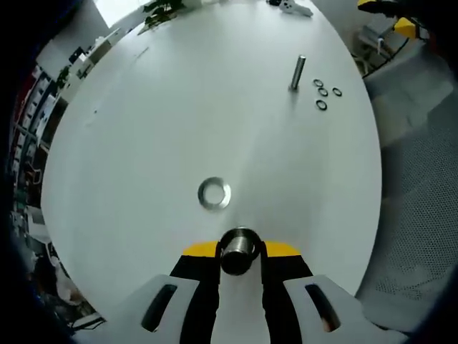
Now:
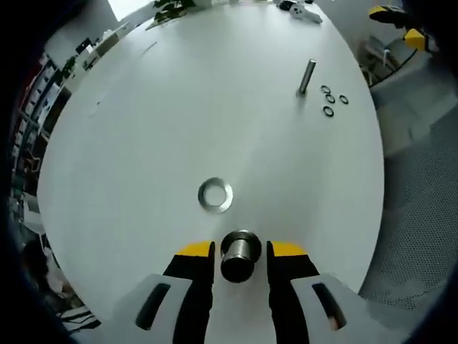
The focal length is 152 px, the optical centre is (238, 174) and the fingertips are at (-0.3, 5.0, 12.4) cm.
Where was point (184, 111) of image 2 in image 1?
[180, 115]
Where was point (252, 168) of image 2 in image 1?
[249, 167]
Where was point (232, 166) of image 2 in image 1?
[230, 166]
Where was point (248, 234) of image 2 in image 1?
[247, 231]
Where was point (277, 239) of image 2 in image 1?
[274, 238]
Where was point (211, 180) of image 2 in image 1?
[210, 180]
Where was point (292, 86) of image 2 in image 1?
[284, 82]
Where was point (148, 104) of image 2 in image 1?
[145, 110]
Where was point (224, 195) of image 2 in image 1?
[222, 193]
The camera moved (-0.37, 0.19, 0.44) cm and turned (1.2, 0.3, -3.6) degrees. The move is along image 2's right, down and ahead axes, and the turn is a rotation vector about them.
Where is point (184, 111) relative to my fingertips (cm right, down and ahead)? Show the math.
Match in image 1: (180, 115)
Lens distortion: too large to triangulate
Estimated depth: about 18.6 cm
Right of the camera: about -7.5 cm
Down from the camera: about -8.6 cm
From the fingertips = (right, down, depth) - fingertips = (-7.5, -8.6, 18.6) - (-0.3, 5.0, 12.4) = (-7.2, -13.6, 6.2) cm
Between the fingers? no
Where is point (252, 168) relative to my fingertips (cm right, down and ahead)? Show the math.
Match in image 1: (249, 167)
Lens distortion: small
With the camera's turn undone = (249, 167) rotated by (-1.2, -0.3, 3.6) degrees = (249, 171)
Disparity in x = 249 - 252 = -3 px, too small to triangulate
Estimated depth: about 16.1 cm
Right of the camera = (x - centre x) * depth / focal length = (252 - 238) * 16.1 / 152 = 1.5 cm
Down from the camera = (y - centre y) * depth / focal length = (168 - 174) * 16.1 / 152 = -0.6 cm
From the fingertips = (right, down, depth) - fingertips = (1.5, -0.6, 16.1) - (-0.3, 5.0, 12.4) = (1.8, -5.6, 3.7) cm
Between the fingers? no
